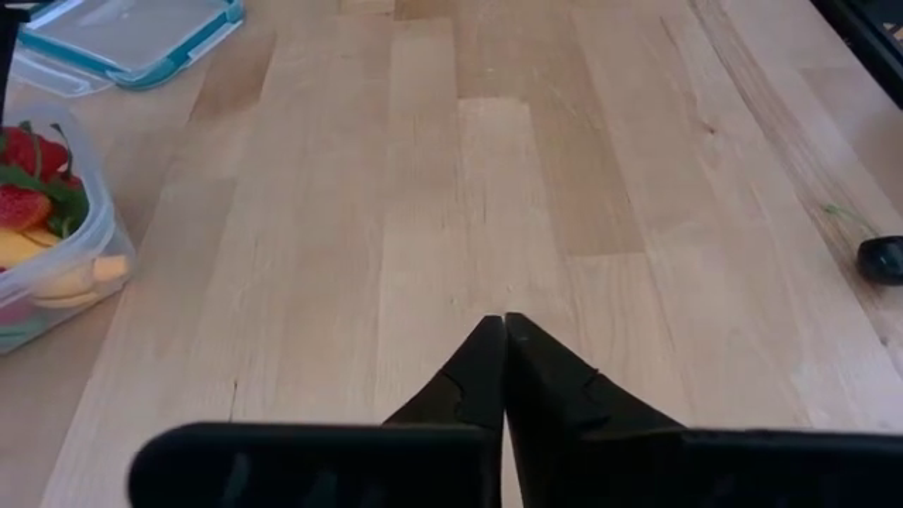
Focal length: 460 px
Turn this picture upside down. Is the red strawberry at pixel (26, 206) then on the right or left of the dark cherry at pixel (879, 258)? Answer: Right.
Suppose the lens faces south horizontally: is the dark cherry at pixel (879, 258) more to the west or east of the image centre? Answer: West.
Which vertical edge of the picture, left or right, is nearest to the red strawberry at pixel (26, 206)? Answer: Left.
